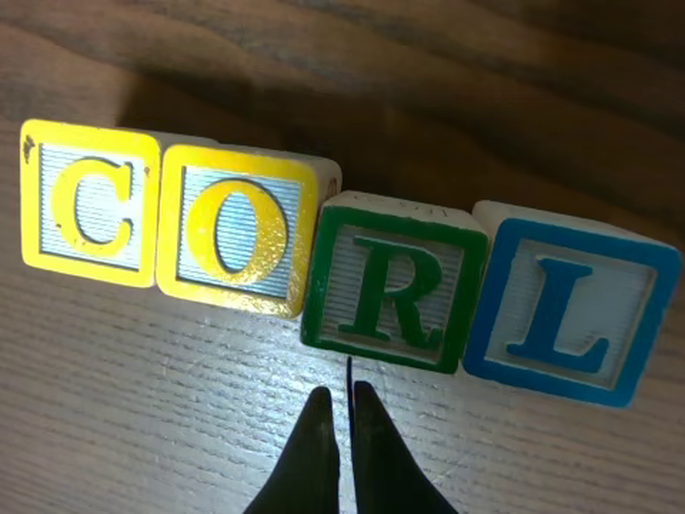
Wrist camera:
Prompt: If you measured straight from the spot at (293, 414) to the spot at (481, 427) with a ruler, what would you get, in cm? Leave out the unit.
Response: 5.0

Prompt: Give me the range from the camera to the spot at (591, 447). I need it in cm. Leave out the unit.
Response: 11.7

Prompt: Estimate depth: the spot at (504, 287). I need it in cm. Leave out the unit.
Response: 8.1

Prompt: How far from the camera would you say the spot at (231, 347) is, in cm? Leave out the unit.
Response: 12.5

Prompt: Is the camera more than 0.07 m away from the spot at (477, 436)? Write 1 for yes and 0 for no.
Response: 1

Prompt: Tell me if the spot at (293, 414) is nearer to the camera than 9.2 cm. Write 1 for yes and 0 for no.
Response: 0

